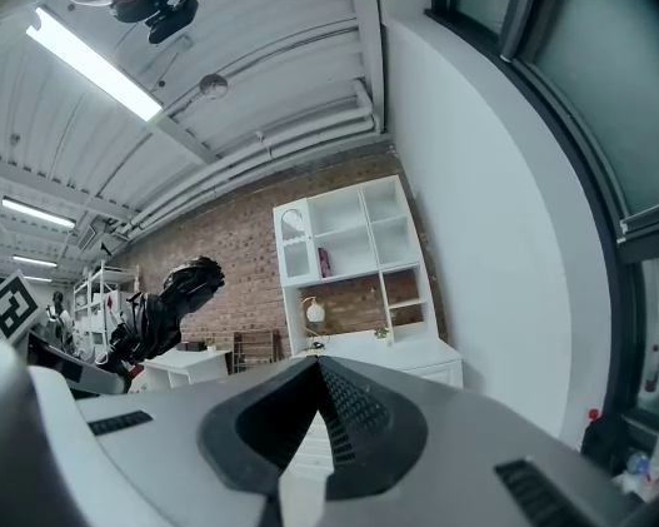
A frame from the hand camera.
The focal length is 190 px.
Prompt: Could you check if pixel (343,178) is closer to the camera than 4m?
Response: yep

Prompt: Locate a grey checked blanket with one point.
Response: I can't tell, because I don't see any grey checked blanket.

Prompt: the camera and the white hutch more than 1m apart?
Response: yep

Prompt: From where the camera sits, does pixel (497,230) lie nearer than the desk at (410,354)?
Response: yep

